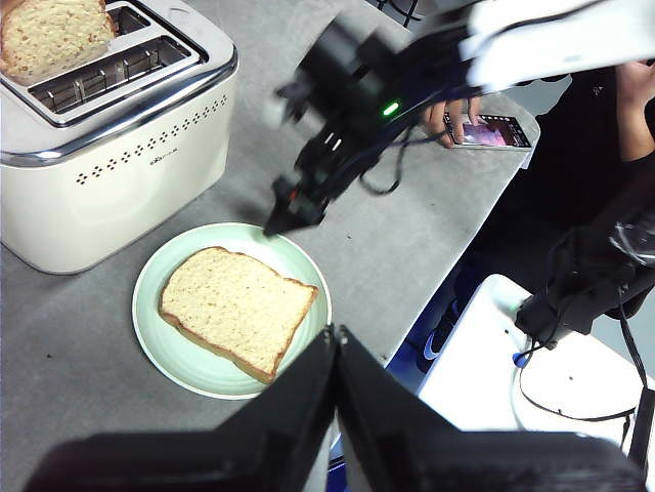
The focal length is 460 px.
The camera defines the axes x right, y down, z forward. What's the position of the phone relative to it in cm?
=> (29.5, -20.1, 82.5)
camera frame is x right, y down, z forward. where is the bread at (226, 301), in cm?
=> (-11.4, 5.8, 49.0)
Report x, y, z in cm for the toaster, relative to the camera, with axes x right, y down, z forward.
=> (-17.4, -8.1, 36.6)
